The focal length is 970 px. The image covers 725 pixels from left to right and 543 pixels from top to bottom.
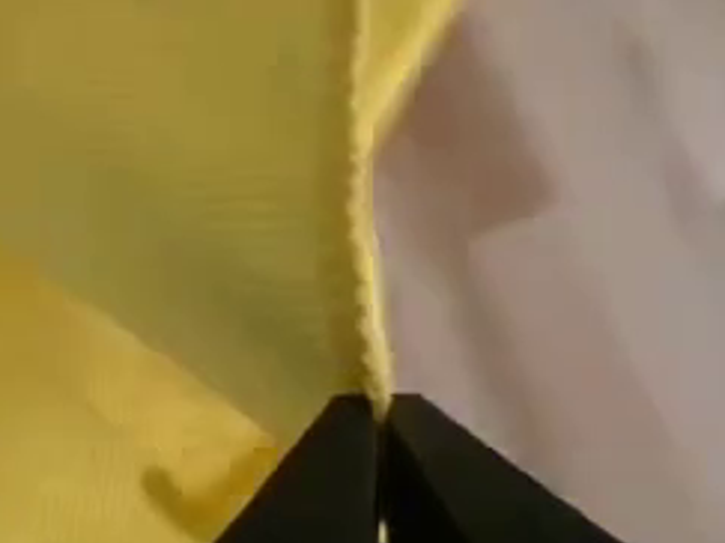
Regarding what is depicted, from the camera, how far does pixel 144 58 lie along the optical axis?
0.501ft

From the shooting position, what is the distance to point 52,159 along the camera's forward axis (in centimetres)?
16.2

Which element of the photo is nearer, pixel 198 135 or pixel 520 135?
pixel 198 135

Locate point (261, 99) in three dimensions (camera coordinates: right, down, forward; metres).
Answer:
(-0.015, -0.025, 0.143)

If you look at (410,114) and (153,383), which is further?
(410,114)

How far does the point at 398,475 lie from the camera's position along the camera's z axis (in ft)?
0.29

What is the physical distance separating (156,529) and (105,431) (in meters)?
0.02

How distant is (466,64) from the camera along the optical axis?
0.838 feet

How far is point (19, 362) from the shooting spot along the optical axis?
0.636 ft

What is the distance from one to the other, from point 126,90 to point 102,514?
8.9cm

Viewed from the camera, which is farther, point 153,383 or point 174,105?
point 153,383

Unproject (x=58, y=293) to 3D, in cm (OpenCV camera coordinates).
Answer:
(-6.4, 0.5, 19.7)

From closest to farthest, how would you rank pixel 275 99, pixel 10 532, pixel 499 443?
pixel 275 99
pixel 10 532
pixel 499 443

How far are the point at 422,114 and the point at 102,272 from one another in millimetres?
109

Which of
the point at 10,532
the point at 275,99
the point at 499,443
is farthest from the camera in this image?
the point at 499,443

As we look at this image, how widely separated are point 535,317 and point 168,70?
0.13 m

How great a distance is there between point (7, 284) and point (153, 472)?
1.94 inches

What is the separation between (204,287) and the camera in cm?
14.8

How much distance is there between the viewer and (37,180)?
0.547ft

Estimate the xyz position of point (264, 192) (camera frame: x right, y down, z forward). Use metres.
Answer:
(-0.014, -0.011, 0.139)

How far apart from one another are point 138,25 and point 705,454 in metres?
0.18

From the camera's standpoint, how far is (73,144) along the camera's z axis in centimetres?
15.9

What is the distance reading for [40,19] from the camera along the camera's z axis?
163 mm
